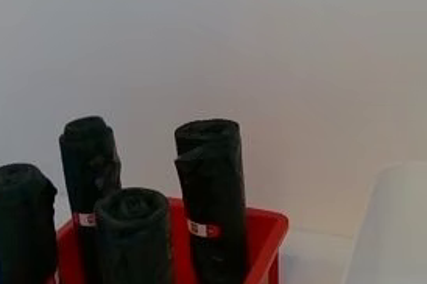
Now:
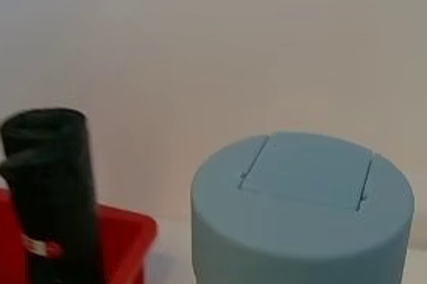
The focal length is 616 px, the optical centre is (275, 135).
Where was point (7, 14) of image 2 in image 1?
[158, 60]
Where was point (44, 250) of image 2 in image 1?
[206, 232]
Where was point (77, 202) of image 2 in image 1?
[233, 191]
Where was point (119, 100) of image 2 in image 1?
[247, 126]
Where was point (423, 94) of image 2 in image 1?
out of view
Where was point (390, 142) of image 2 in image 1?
out of view
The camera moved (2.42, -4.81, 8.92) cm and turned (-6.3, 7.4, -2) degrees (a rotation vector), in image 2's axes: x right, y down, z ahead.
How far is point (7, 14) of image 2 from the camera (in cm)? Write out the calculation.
Match in image 1: (158, 60)
Lens distortion: small
With the camera's turn undone = (158, 60) rotated by (6.3, -7.4, 2) degrees = (74, -20)
Shift in x = 74 - 7 = 67 px
Pixels from centre = 74 - 275 = -201 px
Depth = (focal length · move right - pixels from centre · move ahead) / shift = (616 · 2.42 - (-201) · 8.92) / 67 = (1490.72 - (-1792.92)) / 67 = 3283.64 / 67 = 49.0 cm
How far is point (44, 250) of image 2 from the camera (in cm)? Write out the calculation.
Match in image 1: (206, 232)
Lens distortion: small
With the camera's turn undone = (206, 232) rotated by (6.3, -7.4, 2) degrees = (123, 161)
Shift in y = 161 - 250 = -89 px
Pixels from centre = 161 - 135 = 26 px
Depth = (focal length · move down - pixels from centre · move ahead) / shift = (616 · (-4.81) - 26 · 8.92) / (-89) = (-2962.96 - 231.92) / (-89) = -3194.88 / (-89) = 35.9 cm
